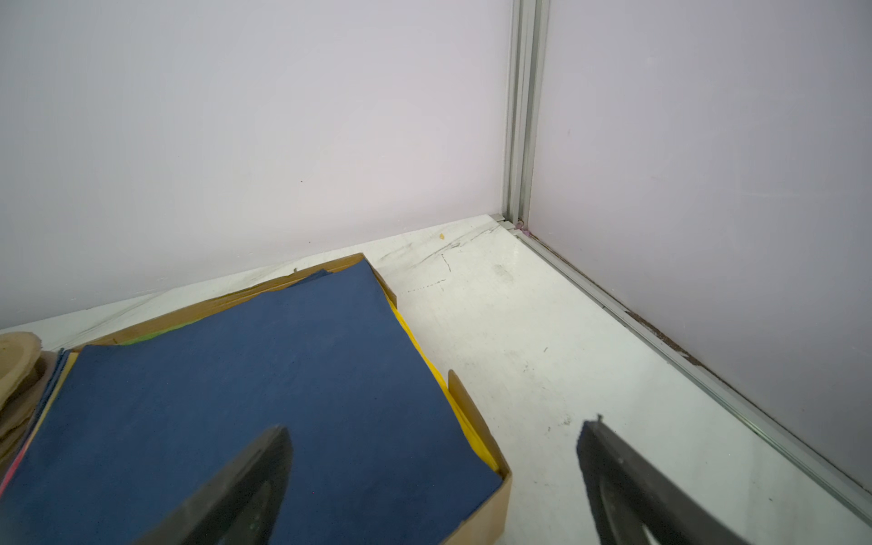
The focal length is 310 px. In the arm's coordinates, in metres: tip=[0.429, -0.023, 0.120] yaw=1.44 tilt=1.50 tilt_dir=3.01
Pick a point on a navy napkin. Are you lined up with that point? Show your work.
Navy napkin: at (264, 386)
Where the gripper would land if lowered straight down: (442, 527)
Offset right in the picture: about -0.103 m
Offset up in the picture: about 0.064 m
Picture right, in the arm's axes = (cos(yaw), sin(yaw)) = (cos(1.44), sin(1.44)) = (0.130, 0.991)
Picture up, in the arm's axes = (-sin(yaw), cos(yaw)) = (-0.991, 0.130)
Move = offset right * picture right + offset up * picture up = -0.103 * (0.130, 0.991) + 0.064 * (-0.991, 0.130) = (-0.077, -0.094) m
New position = tip + move = (0.429, -0.023) + (-0.077, -0.094) = (0.352, -0.117) m
Distance to move = sqrt((-0.077)^2 + (-0.094)^2) = 0.122 m
Lined up (within 0.02 m)? 0.122 >= 0.02, so no
